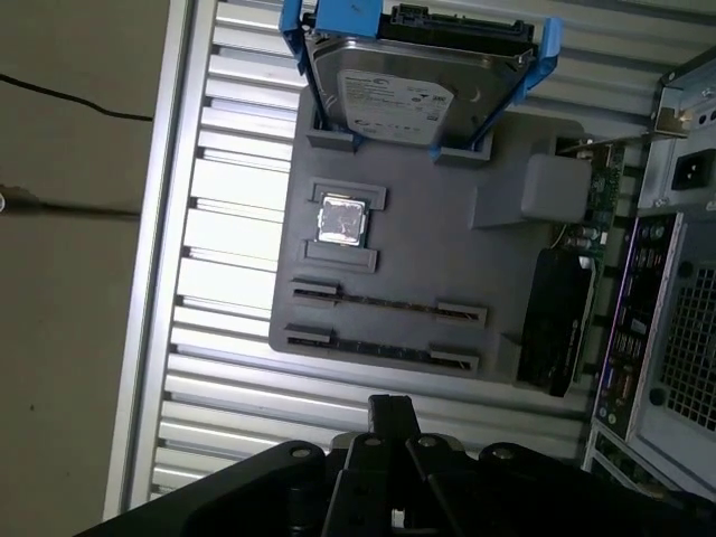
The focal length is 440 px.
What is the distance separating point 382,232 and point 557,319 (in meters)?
0.14

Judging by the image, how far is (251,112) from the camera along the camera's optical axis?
34.0 centimetres

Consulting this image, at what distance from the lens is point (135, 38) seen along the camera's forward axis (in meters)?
1.11

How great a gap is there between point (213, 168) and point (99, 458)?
1200 millimetres

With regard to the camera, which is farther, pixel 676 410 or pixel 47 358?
pixel 47 358

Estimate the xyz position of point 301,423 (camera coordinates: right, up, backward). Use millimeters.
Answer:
(-46, -121, -356)

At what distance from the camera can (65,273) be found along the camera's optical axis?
115.9 centimetres

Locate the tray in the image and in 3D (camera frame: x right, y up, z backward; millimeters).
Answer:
(448, 257), at (68, 12, -337)

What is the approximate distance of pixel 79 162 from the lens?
1143 mm

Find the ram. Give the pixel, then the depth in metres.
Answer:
[391, 308], 0.340 metres

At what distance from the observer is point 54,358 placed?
1.18m

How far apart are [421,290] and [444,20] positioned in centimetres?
19.6

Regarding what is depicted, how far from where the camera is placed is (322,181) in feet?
1.08

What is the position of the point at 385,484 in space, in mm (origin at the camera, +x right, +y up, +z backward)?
(6, -45, -93)

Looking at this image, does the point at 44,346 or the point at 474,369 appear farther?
the point at 44,346

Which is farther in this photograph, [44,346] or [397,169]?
[44,346]

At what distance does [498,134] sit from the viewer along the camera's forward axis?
33.0 centimetres

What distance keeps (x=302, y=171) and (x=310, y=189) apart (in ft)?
0.05

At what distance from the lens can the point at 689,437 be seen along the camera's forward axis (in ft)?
0.81
